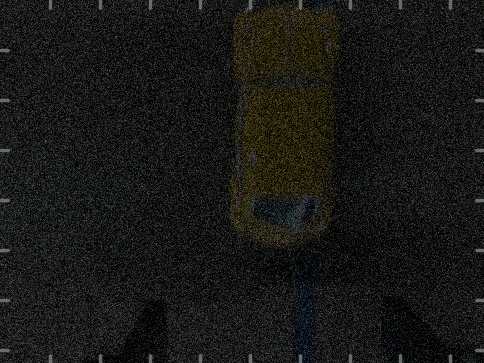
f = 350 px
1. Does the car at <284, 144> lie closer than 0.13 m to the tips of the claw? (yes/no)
yes
